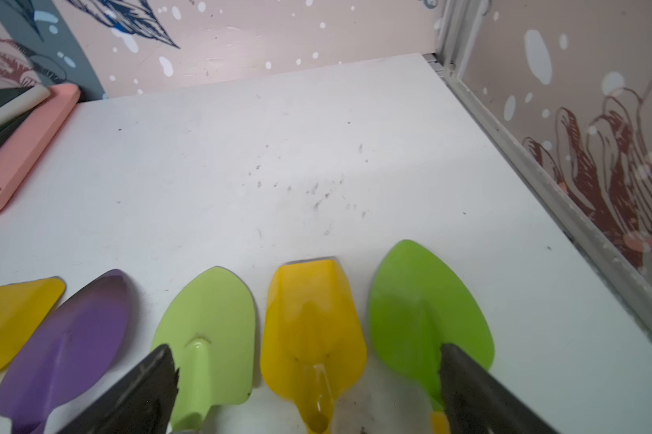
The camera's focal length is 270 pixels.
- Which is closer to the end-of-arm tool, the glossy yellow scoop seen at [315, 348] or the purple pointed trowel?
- The glossy yellow scoop — that one's closer.
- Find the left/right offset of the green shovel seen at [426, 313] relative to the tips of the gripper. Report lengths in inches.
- Should be 3.2 in to the right.
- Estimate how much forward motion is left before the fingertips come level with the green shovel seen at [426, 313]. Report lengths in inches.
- 2.7 in in the pointing direction.
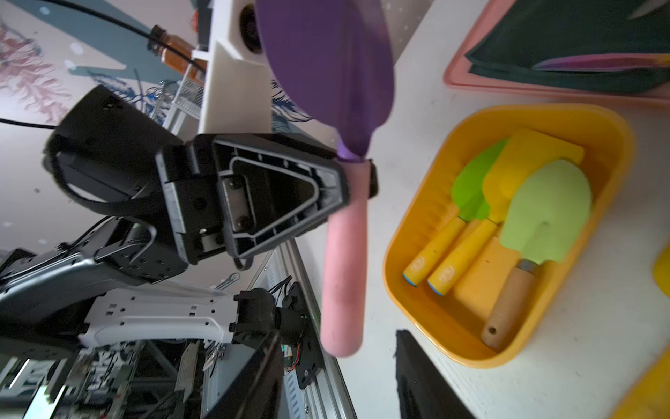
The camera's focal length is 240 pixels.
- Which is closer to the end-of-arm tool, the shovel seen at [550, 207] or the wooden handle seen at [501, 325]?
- The wooden handle — that one's closer.
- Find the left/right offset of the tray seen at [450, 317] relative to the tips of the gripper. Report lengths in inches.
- Should be 5.3 in to the right.
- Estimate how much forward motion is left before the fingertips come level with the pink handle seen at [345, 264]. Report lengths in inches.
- 0.9 in in the pointing direction.
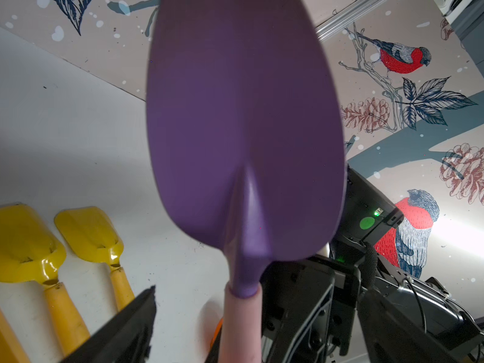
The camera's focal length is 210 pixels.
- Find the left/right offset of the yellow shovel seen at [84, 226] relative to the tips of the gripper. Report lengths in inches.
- Should be 9.7 in to the left.
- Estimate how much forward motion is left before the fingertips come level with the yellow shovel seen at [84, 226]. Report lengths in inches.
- 6.6 in in the pointing direction.
